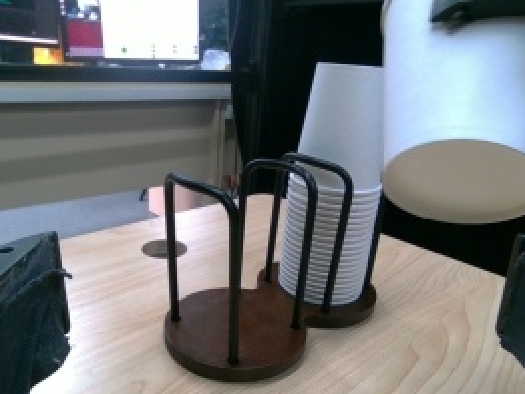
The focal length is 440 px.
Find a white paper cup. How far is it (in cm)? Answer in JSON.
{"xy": [342, 123], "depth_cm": 31.5}
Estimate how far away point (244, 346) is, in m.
0.30
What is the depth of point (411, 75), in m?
0.16
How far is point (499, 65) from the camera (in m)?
0.14
